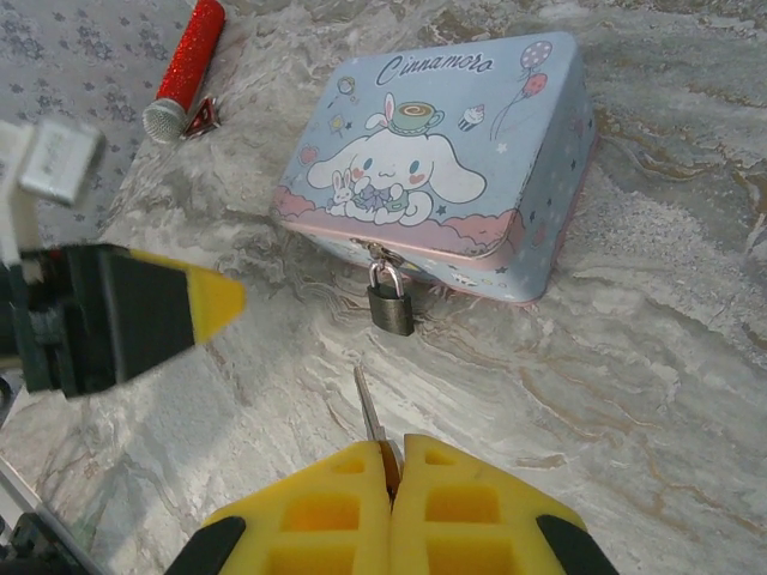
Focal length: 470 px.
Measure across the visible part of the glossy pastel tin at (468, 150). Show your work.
Physical size ≈ 18.0 cm
Edge pixels: (315, 111), (581, 179)
Size in the image = √((581 − 315)² + (179 − 111)²) = 275 px
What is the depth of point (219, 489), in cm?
34.6
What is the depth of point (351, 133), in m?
0.296
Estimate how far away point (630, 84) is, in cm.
28.7
